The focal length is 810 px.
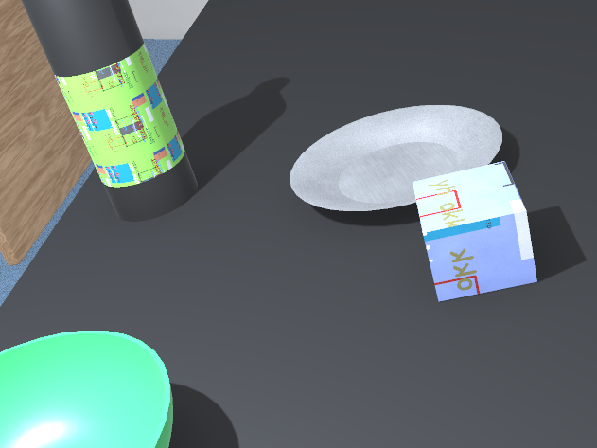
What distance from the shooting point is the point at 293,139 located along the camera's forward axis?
0.862 meters

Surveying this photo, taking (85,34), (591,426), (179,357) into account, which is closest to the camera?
(591,426)

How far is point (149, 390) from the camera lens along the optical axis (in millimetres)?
507

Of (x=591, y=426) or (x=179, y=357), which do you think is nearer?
(x=591, y=426)

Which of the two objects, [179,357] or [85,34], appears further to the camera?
[85,34]

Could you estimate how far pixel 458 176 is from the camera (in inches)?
22.85

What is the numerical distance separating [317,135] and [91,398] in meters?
0.410

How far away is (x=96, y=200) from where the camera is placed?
868mm

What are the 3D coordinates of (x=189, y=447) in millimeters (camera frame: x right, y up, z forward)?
(-68, -139, 504)

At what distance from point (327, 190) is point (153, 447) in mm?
350

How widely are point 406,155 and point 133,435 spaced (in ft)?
1.221

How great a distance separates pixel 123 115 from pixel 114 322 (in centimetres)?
20.0

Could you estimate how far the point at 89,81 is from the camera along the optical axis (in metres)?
0.722

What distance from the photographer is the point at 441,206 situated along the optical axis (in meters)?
0.552

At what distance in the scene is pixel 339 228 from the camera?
680mm

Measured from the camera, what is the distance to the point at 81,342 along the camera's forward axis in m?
0.539

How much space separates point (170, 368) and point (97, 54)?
298mm

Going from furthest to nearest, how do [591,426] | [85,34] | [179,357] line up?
[85,34] → [179,357] → [591,426]

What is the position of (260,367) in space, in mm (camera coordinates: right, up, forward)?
(-26, -98, 552)

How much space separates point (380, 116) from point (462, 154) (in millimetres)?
112

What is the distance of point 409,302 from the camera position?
22.39 inches

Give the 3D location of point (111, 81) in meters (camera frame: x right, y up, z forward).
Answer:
(-0.168, 0.127, 0.725)
